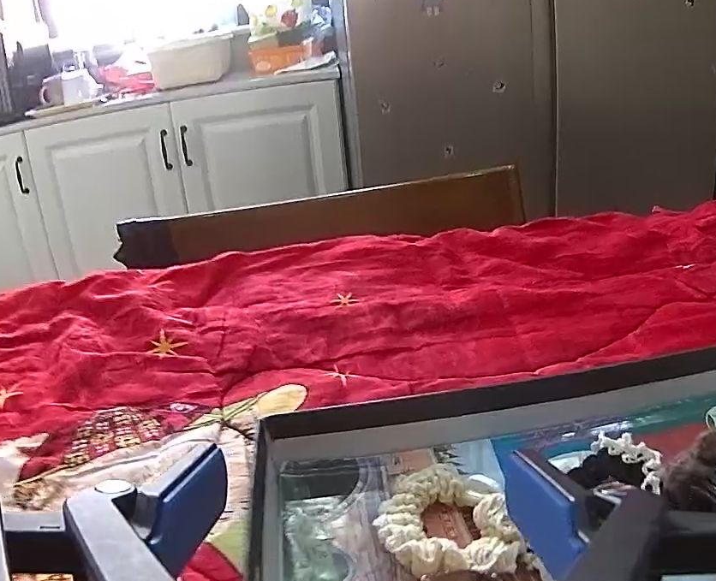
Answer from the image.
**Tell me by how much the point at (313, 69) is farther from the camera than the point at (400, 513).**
about 144.0 cm

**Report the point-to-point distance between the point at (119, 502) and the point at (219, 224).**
about 64.1 cm

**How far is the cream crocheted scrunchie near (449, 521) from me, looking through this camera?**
about 27.1 cm

